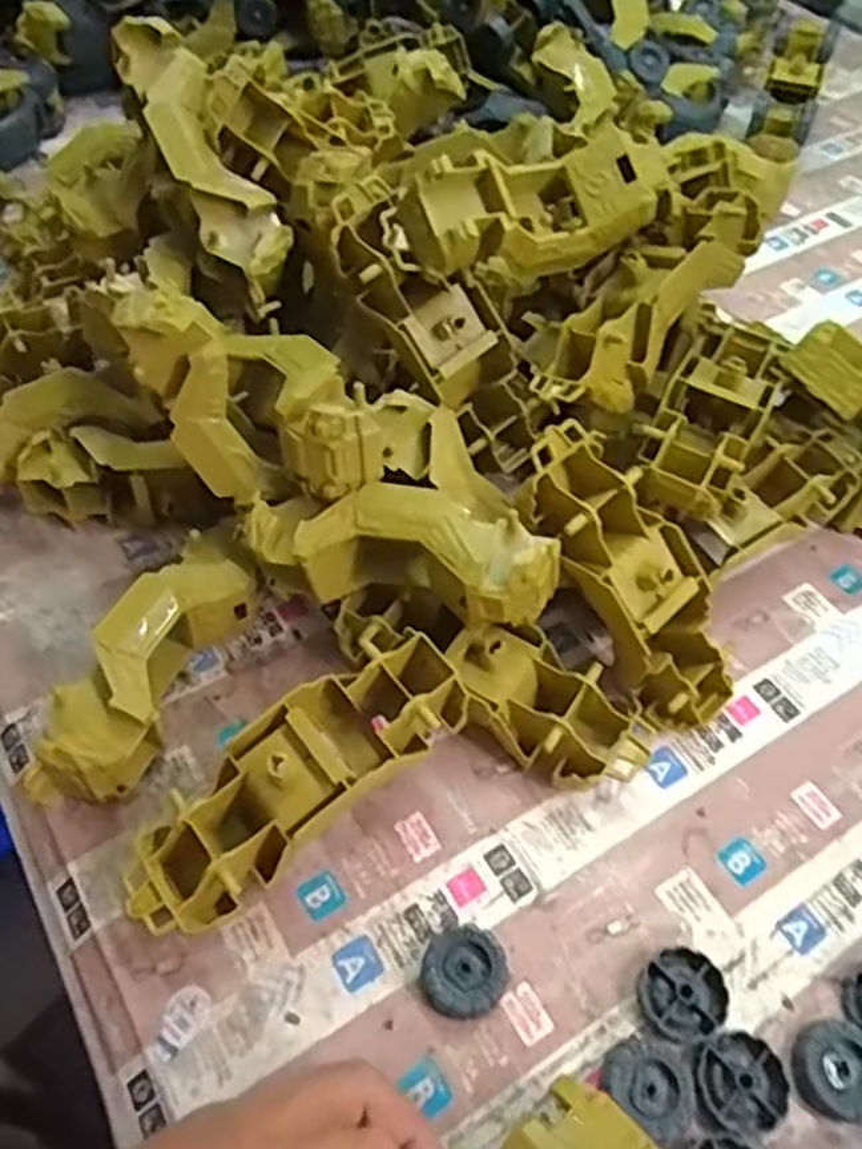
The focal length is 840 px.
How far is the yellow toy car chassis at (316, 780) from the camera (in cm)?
40.0
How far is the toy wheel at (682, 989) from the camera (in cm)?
37.9
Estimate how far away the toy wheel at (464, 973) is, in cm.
38.3
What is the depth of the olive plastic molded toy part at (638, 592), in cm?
44.4
